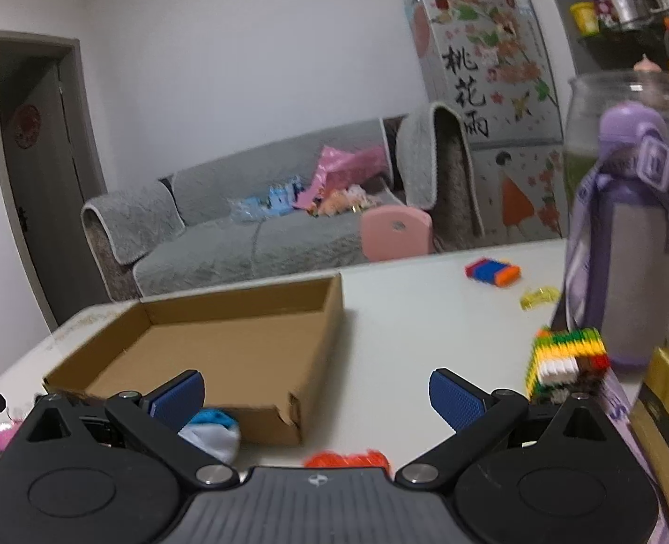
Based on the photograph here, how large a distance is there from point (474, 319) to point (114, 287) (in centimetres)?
153.7

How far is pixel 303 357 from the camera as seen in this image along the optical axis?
357 mm

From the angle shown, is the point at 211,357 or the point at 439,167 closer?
the point at 211,357

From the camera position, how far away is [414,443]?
227 millimetres

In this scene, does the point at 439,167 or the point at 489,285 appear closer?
the point at 489,285

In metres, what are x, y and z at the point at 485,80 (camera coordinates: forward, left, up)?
(1.086, -0.575, 0.728)

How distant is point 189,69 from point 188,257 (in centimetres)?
114.2

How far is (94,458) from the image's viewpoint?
4.8 cm

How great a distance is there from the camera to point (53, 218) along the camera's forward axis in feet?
5.85

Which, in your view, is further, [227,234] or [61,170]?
[61,170]

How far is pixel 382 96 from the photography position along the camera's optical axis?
1584 mm

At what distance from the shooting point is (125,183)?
183.7 centimetres

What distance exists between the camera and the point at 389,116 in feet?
5.29

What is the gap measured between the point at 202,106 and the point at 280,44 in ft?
1.78

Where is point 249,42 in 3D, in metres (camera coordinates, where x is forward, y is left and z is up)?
(1.523, 0.435, 1.225)

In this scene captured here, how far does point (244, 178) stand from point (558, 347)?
1.67 metres

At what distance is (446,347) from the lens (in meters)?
0.33

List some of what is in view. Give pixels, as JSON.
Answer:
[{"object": "purple bottle", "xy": [628, 239]}]
